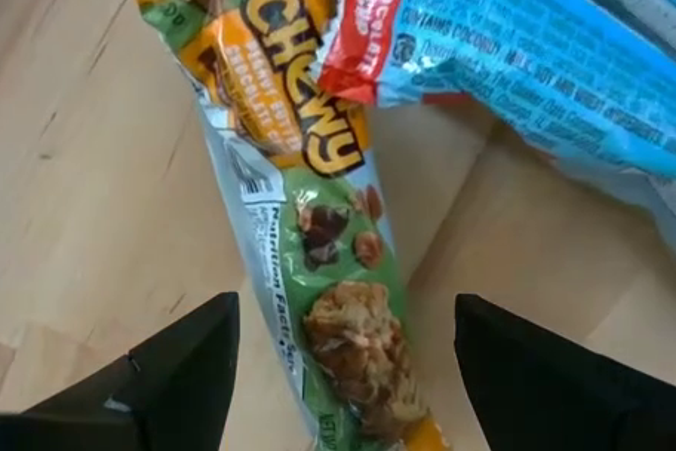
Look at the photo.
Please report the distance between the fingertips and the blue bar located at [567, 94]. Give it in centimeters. 6.2 cm
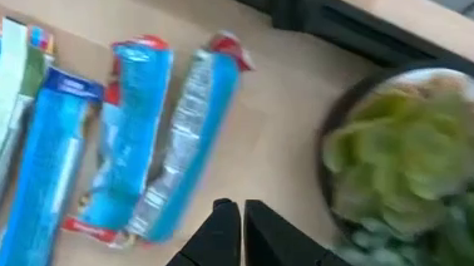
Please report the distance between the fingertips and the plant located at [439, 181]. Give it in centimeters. 11.3 cm
